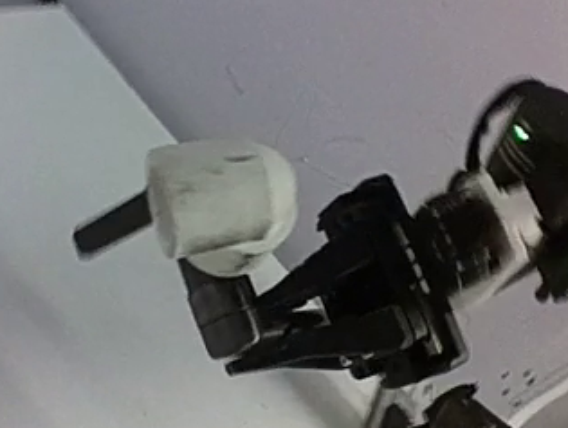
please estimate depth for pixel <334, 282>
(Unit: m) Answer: The camera is 0.282 metres from pixel <334, 282>.
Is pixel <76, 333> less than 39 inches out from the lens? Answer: yes
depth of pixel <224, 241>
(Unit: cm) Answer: Depth: 21.7 centimetres.
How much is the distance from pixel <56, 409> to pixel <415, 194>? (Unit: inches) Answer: Just about 20.1 inches.
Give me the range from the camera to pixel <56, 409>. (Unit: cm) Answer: About 44.6 centimetres.
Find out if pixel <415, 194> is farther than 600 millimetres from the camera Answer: yes
